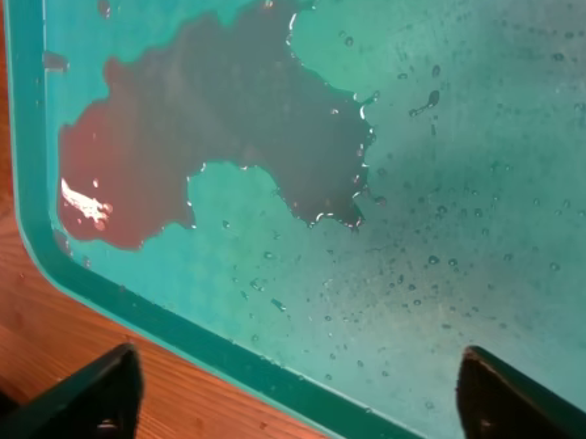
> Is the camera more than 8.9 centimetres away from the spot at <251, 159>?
Yes
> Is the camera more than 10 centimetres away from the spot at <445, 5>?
Yes
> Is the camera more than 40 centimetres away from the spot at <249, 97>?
No
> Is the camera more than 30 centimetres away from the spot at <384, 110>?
No
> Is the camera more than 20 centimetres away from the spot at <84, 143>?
Yes
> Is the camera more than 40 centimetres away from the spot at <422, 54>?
No
